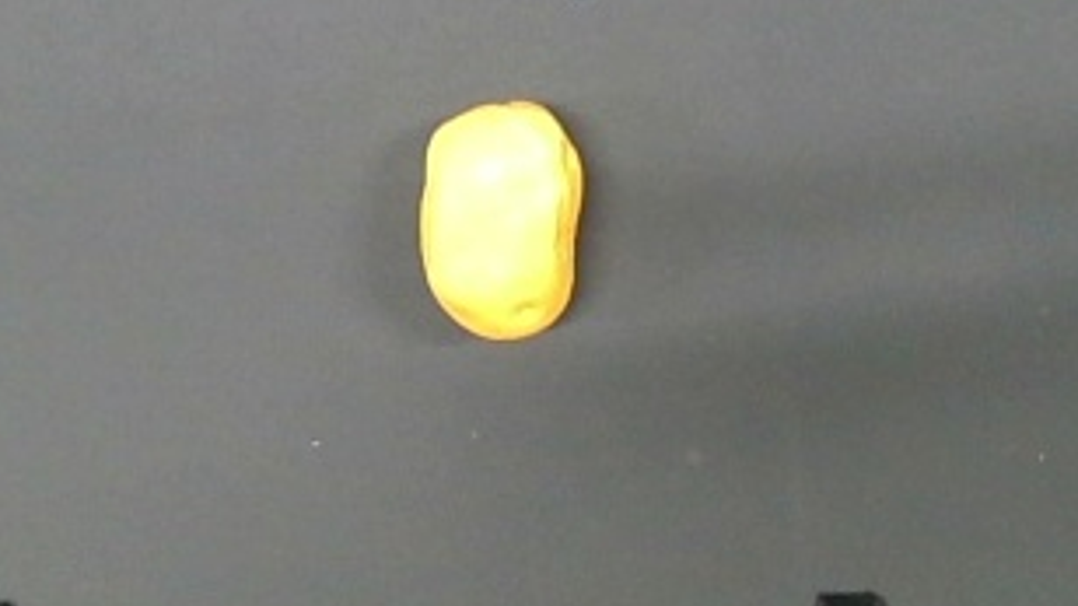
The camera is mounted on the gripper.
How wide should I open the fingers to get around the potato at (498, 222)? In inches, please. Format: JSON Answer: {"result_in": 2.4}
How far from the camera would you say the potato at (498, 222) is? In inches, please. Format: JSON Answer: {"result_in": 19.7}
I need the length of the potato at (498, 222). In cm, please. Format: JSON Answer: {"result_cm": 9.1}
